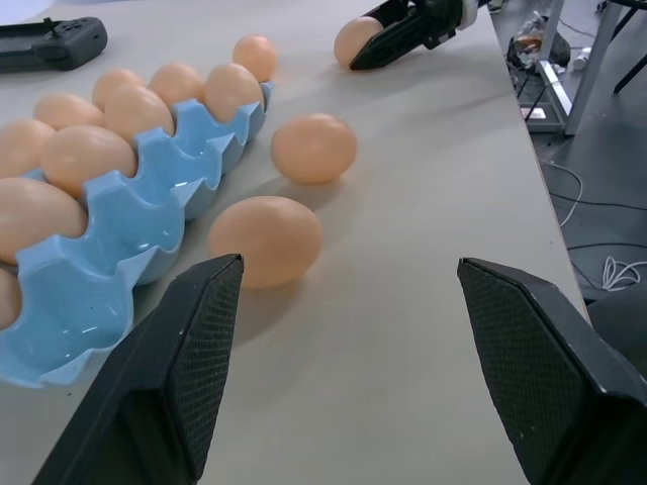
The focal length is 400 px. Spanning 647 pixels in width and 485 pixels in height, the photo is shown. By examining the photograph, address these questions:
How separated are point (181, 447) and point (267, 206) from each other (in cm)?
11.5

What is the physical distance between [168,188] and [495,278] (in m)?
0.186

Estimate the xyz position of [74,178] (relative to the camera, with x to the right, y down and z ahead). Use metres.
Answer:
(-0.122, -0.032, 0.193)

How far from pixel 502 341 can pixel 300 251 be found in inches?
3.89

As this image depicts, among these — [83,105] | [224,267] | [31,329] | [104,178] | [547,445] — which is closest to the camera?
[547,445]

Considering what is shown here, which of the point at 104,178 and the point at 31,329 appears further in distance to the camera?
the point at 104,178

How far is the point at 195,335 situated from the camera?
0.067 metres

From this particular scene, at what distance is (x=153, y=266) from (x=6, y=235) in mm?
60

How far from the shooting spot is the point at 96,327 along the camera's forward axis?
6.63 inches

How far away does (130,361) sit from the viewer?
6.1 cm

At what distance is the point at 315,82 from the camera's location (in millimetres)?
355

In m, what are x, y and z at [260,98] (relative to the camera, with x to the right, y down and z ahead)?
(-0.043, -0.100, 0.272)

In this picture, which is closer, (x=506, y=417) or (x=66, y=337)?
(x=506, y=417)

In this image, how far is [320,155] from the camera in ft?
0.729

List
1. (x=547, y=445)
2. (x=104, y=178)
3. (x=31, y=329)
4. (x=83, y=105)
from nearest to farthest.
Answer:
1. (x=547, y=445)
2. (x=31, y=329)
3. (x=104, y=178)
4. (x=83, y=105)

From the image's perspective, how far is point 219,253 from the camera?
0.566ft

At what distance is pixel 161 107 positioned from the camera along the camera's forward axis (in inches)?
9.52

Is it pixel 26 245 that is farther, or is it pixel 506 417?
pixel 26 245

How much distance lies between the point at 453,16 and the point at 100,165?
295mm

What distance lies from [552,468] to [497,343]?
0.025m

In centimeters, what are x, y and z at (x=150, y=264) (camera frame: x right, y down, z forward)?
(-7.2, 0.8, 16.4)

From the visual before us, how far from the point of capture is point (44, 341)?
155mm

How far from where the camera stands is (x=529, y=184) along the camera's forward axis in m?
0.230
